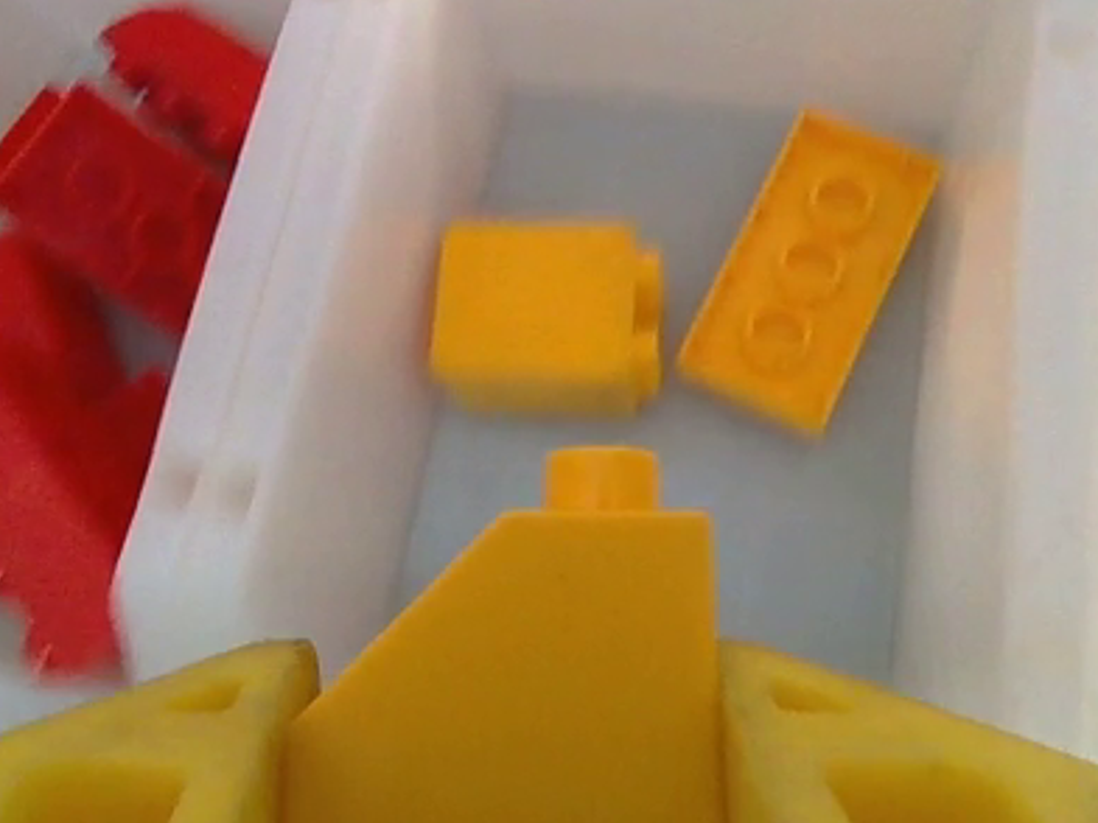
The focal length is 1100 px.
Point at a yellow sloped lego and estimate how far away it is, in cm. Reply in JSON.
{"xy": [567, 687], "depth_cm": 8.1}
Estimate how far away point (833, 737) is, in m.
0.072
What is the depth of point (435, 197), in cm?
21.8
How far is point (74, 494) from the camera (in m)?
0.186
